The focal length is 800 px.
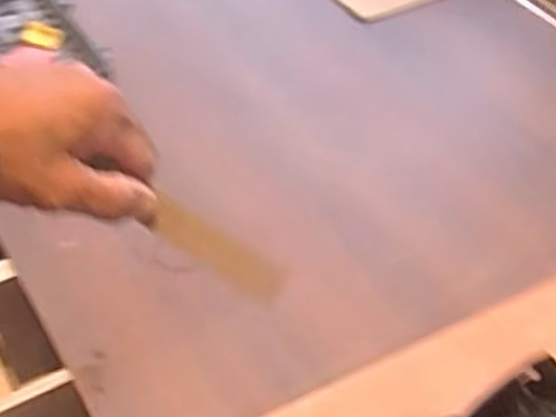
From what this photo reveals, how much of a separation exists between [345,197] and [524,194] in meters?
0.31

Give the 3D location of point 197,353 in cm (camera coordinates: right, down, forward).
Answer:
(-11.8, 21.2, 116.1)

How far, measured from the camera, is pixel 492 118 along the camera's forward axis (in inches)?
62.57

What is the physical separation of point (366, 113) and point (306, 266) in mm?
434

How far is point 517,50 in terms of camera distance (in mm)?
1731

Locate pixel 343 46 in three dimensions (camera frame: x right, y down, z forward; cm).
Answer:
(13.6, -34.0, 173.2)

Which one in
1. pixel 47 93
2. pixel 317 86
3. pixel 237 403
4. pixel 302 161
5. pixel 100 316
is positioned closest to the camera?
pixel 47 93

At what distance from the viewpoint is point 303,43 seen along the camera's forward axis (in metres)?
1.74

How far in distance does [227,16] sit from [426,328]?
90.7 centimetres

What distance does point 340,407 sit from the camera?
1115 mm

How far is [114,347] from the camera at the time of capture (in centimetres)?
118.2

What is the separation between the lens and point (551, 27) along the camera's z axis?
1.78m

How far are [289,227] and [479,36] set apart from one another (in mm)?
690

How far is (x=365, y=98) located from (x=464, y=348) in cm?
62.3

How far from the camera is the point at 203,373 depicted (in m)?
1.14

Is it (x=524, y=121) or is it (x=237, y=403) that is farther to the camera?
(x=524, y=121)

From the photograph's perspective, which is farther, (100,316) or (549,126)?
(549,126)

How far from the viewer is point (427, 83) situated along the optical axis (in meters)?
1.67

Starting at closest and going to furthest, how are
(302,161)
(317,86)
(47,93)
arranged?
(47,93), (302,161), (317,86)

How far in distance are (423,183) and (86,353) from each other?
2.190 feet

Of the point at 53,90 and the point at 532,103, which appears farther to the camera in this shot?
the point at 532,103

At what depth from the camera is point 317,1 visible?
6.000 ft

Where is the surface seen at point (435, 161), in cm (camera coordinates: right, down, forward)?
(28.8, -8.4, 151.2)
